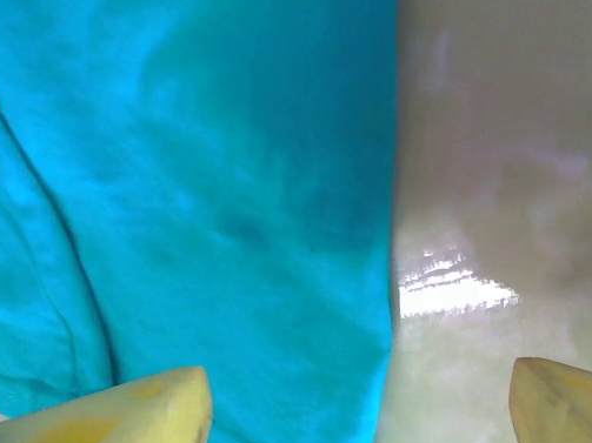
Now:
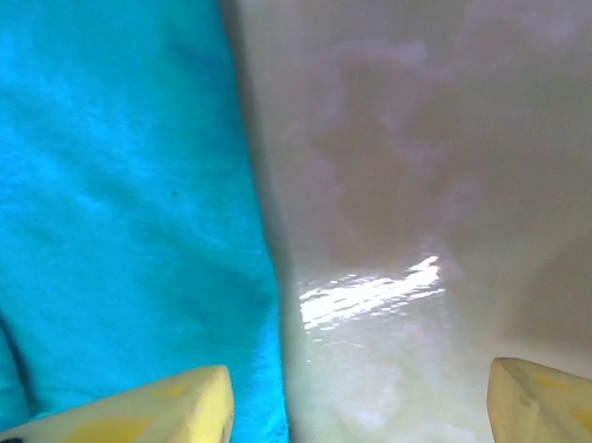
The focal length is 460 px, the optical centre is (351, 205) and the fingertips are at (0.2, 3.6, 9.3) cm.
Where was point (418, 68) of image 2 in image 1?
[577, 179]
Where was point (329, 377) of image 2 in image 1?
[424, 420]
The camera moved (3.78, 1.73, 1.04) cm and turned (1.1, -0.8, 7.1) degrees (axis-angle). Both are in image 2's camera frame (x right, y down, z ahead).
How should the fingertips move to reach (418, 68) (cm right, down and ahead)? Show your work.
Same point in image 1: (577, 179)
Lens distortion: small
Corrected for the turn = (577, 179) rotated by (-1.1, 0.8, -7.1) degrees = (580, 159)
Parallax in x = 580 - 418 = 162 px
Pixels from centre = 580 - 351 = 229 px
Depth = (focal length × move right - pixels from centre × move ahead) / parallax = (460 × 3.78 - 229 × 1.04) / 162 = (1738.8 - 238.16) / 162 = 1500.64 / 162 = 9.3 cm
Right of the camera = (x - centre x) × depth / focal length = (418 - 351) × 9.3 / 460 = 1.4 cm
Down from the camera = (y - centre y) × depth / focal length = (68 - 205) × 9.3 / 460 = -2.8 cm
From the fingertips = (right, down, depth) - fingertips = (1.4, -2.8, 9.3) - (0.2, 3.6, 9.3) = (1.2, -6.4, 0.0) cm
Between the fingers? no
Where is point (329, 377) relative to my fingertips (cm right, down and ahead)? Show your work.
Same point in image 1: (424, 420)
Lens distortion: small
Corrected for the turn = (424, 420) rotated by (-1.1, 0.8, -7.1) degrees = (458, 420)
Parallax in x = 458 - 329 = 129 px
Pixels from centre = 458 - 351 = 107 px
Depth = (focal length × move right - pixels from centre × move ahead) / parallax = (460 × 3.78 - 107 × 1.04) / 129 = (1738.8 - 111.28) / 129 = 1627.52 / 129 = 12.6 cm
Right of the camera = (x - centre x) × depth / focal length = (329 - 351) × 12.6 / 460 = -0.6 cm
Down from the camera = (y - centre y) × depth / focal length = (377 - 205) × 12.6 / 460 = 4.7 cm
From the fingertips = (right, down, depth) - fingertips = (-0.6, 4.7, 12.6) - (0.2, 3.6, 9.3) = (-0.8, 1.1, 3.3) cm
Between the fingers? no
